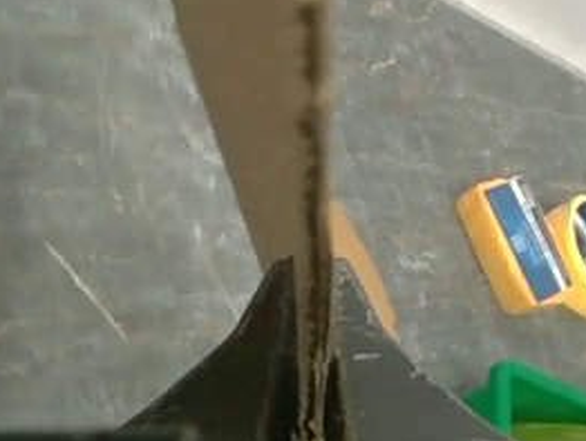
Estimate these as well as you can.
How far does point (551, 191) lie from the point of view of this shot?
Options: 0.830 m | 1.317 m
0.830 m

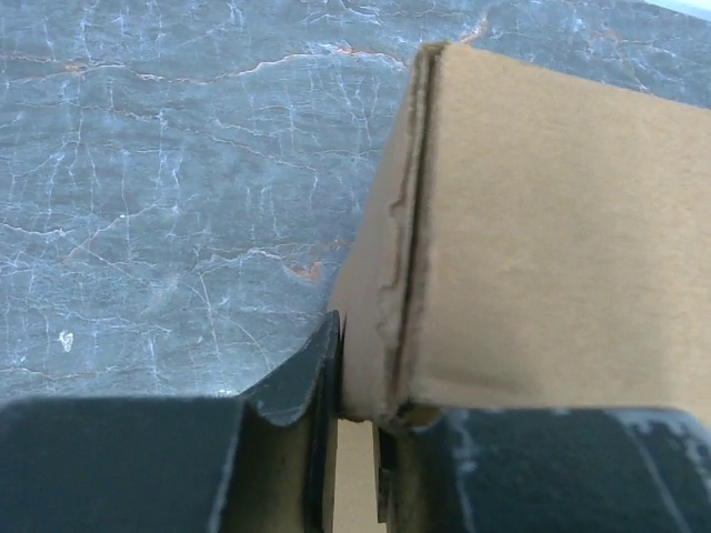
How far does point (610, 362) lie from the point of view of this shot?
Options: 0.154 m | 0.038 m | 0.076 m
0.076 m

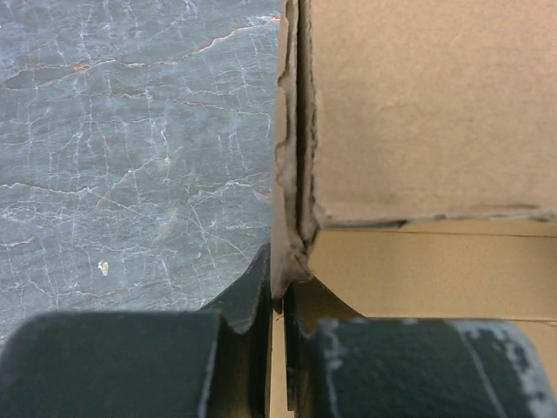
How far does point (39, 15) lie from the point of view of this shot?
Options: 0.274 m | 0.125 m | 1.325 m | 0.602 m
0.274 m

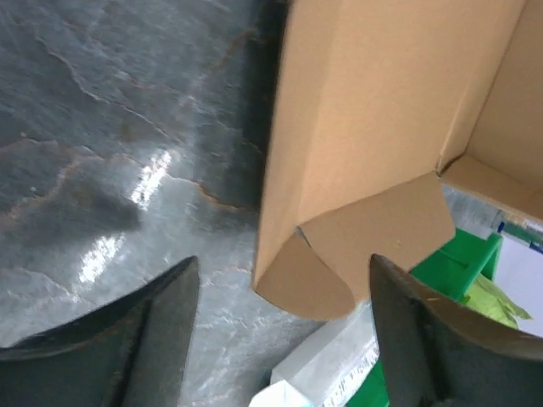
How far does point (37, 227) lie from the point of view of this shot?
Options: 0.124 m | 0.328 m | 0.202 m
0.124 m

